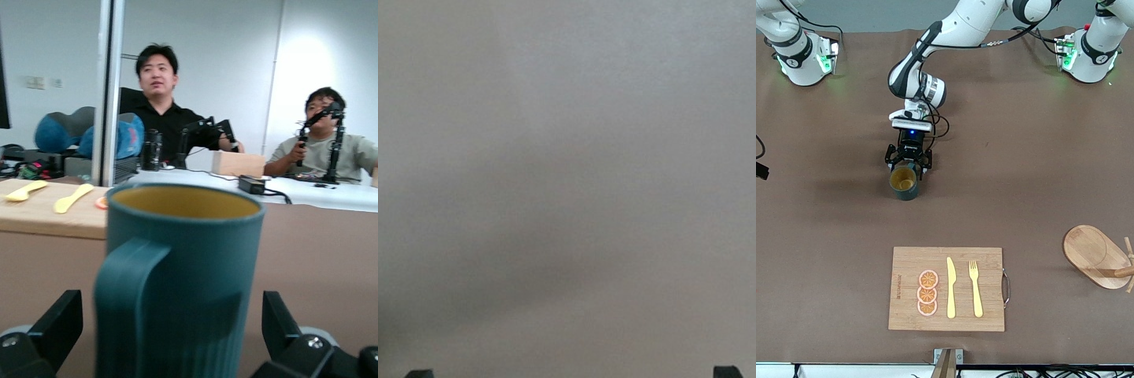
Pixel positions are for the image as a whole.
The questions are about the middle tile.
the spot at (466, 355) to the spot at (433, 266) straight line (millimeters) = 98
measured distance the spot at (493, 235) to the spot at (424, 336) (millimeters) = 126
less depth (the spot at (466, 355) vs the spot at (527, 56)) = spot at (527, 56)
measured depth of the spot at (433, 266) (millimeters) = 455
range to the spot at (424, 336) (millimeters) = 471
viewer distance to the spot at (387, 290) (millimeters) = 463
